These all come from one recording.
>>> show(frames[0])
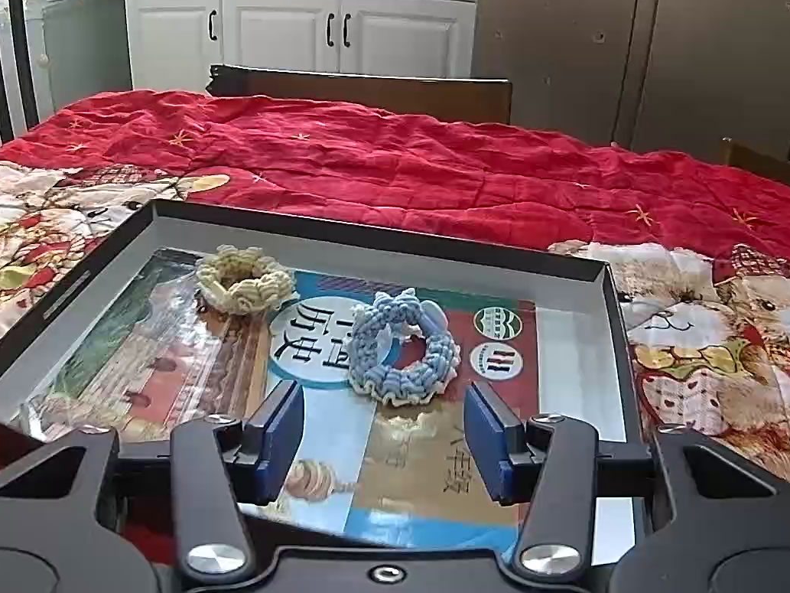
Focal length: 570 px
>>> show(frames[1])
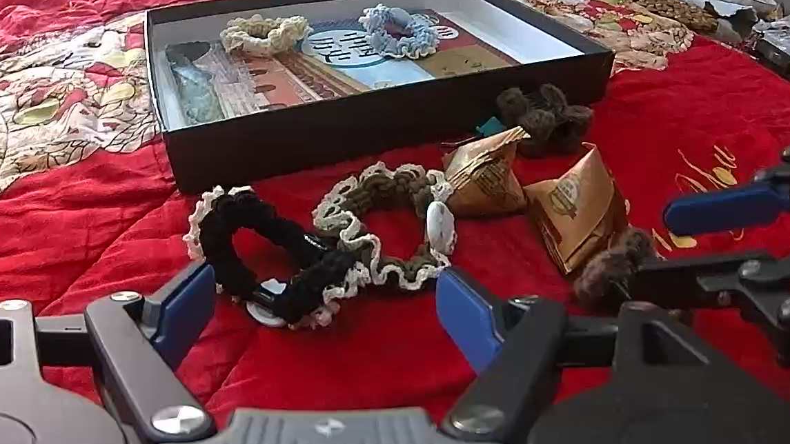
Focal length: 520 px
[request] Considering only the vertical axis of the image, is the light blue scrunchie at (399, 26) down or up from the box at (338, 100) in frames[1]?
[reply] up
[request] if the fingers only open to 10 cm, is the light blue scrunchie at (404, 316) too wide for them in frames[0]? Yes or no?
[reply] no
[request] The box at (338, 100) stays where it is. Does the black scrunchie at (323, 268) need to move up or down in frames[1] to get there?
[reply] up
